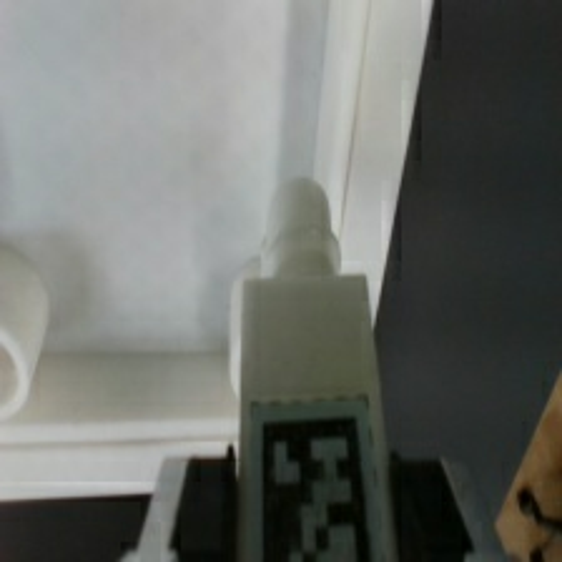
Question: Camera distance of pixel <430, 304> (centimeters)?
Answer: 21.6 centimeters

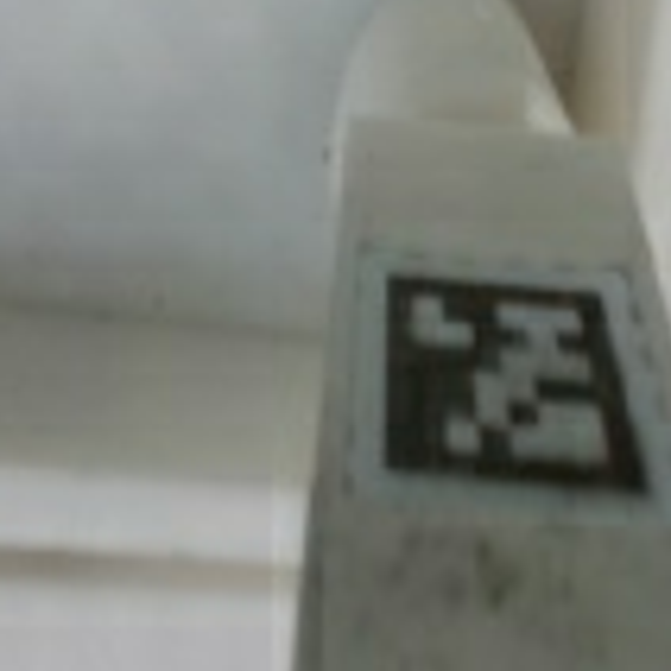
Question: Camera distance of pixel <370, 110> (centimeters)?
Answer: 13.2 centimeters

